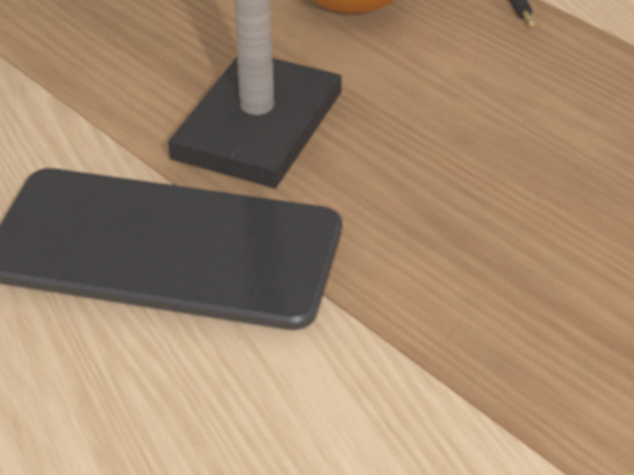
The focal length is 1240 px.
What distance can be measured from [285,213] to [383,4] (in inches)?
6.61

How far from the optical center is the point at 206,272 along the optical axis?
20.76 inches

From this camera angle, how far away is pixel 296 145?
586 mm

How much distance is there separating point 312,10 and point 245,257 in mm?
207

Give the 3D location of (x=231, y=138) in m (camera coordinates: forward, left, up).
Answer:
(0.583, 0.040, 0.047)

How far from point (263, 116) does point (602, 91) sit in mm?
176

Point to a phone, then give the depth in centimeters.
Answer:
(166, 247), 53.9 centimeters

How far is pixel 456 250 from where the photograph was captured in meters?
0.548

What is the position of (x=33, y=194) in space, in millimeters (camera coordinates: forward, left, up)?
(565, 130, 20)

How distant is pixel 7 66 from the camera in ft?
2.145

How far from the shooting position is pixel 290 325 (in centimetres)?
51.0

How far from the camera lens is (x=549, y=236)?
0.554 meters

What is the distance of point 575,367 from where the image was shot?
0.499m

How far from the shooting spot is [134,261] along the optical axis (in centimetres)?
53.3
